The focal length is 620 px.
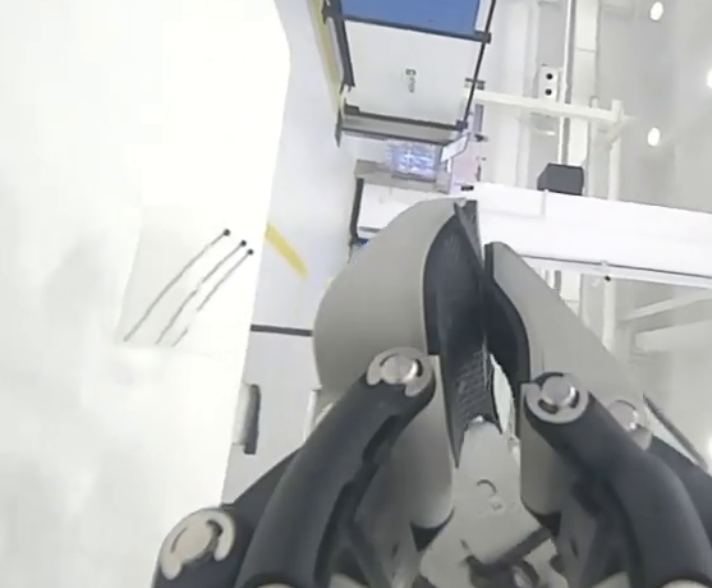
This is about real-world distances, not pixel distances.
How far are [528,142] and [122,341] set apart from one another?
574.2 centimetres

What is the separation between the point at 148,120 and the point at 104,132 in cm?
5.8

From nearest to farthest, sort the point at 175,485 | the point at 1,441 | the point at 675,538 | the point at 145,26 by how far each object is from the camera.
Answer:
the point at 675,538 < the point at 1,441 < the point at 145,26 < the point at 175,485

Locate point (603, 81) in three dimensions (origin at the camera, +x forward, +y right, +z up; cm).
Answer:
(542.4, 252.7, 218.5)

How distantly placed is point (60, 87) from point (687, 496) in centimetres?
34.2

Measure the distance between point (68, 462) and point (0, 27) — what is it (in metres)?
0.240

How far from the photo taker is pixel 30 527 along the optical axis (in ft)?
1.172

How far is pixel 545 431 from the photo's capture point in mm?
83

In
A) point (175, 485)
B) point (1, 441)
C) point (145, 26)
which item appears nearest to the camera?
point (1, 441)

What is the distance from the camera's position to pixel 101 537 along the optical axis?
0.444m

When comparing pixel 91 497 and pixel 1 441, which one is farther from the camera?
pixel 91 497

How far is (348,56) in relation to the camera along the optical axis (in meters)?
3.946

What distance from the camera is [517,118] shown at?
18.290 ft

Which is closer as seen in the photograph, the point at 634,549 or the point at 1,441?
the point at 634,549

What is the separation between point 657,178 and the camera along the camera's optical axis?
4.977m

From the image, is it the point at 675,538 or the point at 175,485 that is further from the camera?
the point at 175,485

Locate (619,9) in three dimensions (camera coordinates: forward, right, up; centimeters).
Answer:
(533.7, 268.3, 293.5)

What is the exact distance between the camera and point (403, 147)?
4.791 meters

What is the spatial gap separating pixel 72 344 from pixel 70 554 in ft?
0.430

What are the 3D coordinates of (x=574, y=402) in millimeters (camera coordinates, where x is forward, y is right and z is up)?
(82, 32, -16)

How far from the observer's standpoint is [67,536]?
39.8cm

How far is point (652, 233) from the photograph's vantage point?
3270mm

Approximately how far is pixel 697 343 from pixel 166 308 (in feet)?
15.558
